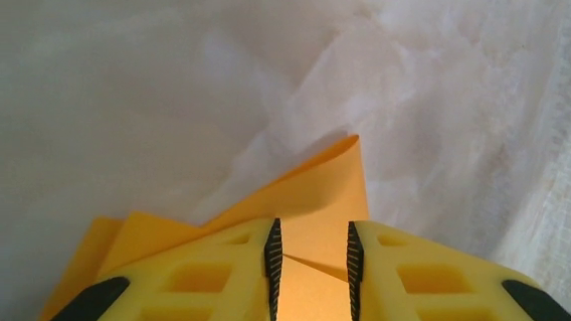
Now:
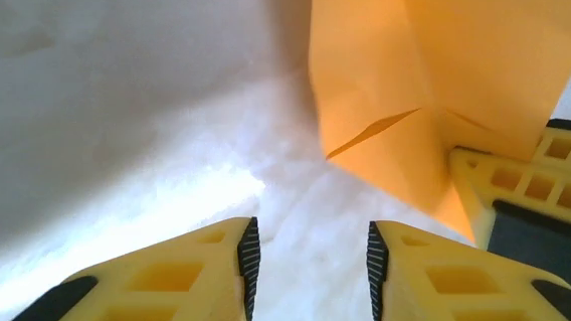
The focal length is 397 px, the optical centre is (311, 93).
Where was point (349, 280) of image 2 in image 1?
out of view
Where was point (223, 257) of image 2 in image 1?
on the gripper
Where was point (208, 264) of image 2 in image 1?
on the gripper
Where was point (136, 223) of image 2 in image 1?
out of view
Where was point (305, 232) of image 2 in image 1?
out of view
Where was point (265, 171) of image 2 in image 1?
out of view
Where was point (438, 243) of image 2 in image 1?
on the gripper
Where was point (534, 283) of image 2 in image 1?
on the gripper
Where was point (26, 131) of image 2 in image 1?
out of view
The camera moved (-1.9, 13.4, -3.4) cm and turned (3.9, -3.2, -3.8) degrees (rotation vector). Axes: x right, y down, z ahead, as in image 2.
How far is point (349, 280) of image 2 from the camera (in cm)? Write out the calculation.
In image 1: out of view, so can't triangulate
Depth by eye ≈ 17.6 cm
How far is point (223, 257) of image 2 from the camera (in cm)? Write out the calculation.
In image 1: it moves with the camera, so can't triangulate
Depth by eye ≈ 7.0 cm
